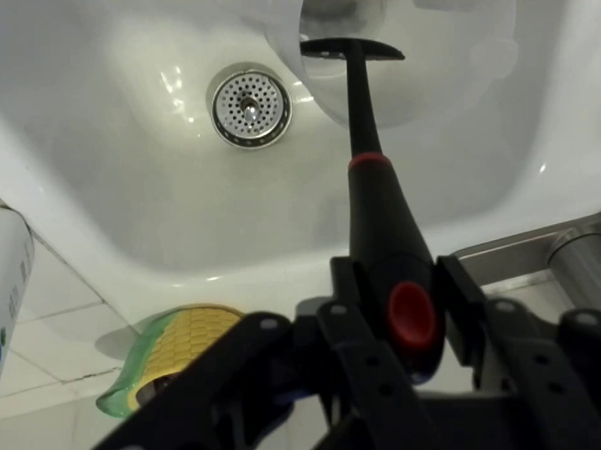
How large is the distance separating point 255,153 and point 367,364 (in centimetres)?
41.9

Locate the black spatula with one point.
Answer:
(365, 116)

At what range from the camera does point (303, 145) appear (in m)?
0.495

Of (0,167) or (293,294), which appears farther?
(293,294)

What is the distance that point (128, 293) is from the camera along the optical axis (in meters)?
0.408

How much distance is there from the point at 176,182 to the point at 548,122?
1.079ft

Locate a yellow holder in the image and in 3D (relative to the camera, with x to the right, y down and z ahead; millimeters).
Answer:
[189,339], at (-92, 96, 396)

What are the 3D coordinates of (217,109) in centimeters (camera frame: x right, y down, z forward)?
(-8.4, -11.8, 48.8)

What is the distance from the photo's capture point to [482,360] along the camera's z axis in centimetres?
12.5

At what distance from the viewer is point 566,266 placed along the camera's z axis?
411mm

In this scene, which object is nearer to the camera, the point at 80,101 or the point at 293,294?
the point at 80,101

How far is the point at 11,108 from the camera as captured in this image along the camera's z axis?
0.976 feet

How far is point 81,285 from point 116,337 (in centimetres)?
8.7

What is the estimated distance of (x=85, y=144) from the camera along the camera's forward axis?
1.228ft

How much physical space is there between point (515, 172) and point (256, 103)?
10.10 inches

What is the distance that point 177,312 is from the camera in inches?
16.82

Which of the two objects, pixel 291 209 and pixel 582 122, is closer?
pixel 582 122

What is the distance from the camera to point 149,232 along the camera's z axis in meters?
0.408

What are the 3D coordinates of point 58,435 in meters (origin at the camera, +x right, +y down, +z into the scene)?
(-0.263, 0.230, 0.521)
